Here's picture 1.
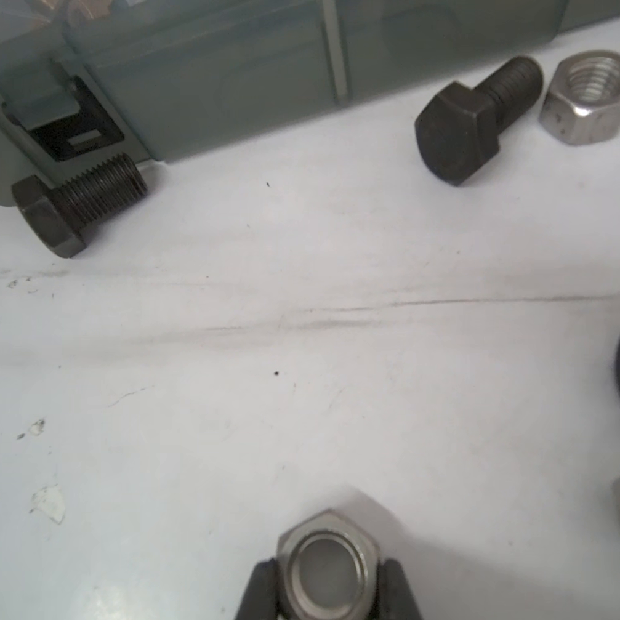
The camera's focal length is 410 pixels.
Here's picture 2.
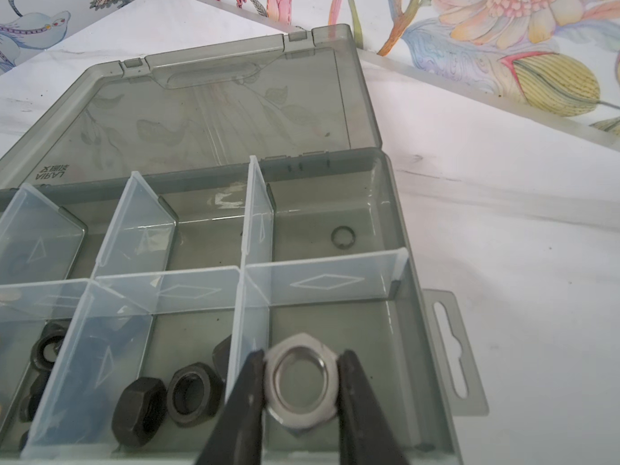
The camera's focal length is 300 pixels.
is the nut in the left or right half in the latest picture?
Left
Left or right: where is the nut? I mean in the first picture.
Right
